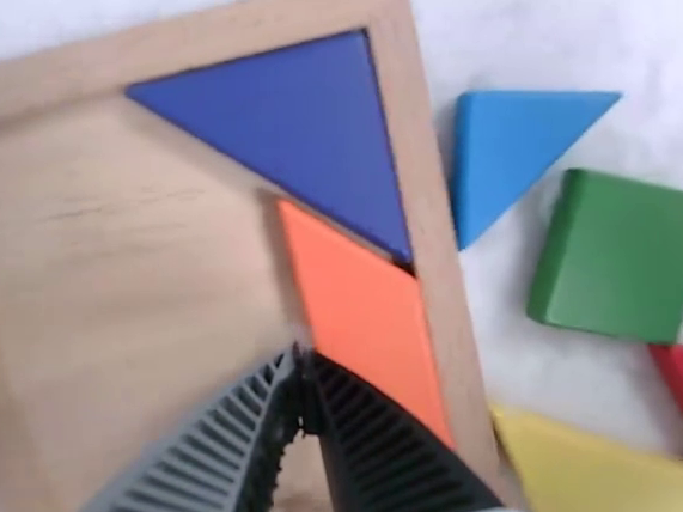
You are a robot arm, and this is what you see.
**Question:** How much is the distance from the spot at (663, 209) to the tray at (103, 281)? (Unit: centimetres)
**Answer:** About 12.5 cm

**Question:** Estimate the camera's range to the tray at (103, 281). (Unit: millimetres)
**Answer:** About 118 mm

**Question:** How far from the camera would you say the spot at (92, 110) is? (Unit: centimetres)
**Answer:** About 11.0 cm

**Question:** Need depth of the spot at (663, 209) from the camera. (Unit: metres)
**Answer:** About 0.123 m

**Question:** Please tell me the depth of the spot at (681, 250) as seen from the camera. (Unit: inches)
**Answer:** About 4.9 in

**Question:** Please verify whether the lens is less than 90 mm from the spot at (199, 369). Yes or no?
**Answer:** No

